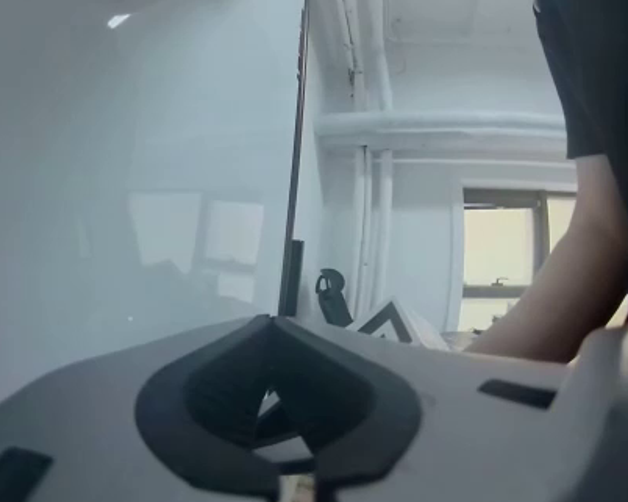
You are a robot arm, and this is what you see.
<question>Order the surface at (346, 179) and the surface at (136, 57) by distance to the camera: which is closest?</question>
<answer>It looks like the surface at (136, 57) is nearer.</answer>
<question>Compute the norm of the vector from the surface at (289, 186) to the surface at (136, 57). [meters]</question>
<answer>Somewhere around 0.23 meters.</answer>
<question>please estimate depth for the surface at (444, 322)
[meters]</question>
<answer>The surface at (444, 322) sits about 1.78 meters away.</answer>
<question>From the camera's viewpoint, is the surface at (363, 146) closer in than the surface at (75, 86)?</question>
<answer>No</answer>
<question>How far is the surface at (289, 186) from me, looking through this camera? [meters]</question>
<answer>The depth is 0.29 meters.</answer>
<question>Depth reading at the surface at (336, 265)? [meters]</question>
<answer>About 1.93 meters.</answer>
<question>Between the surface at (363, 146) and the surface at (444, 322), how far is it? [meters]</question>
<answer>It's about 1.49 meters.</answer>
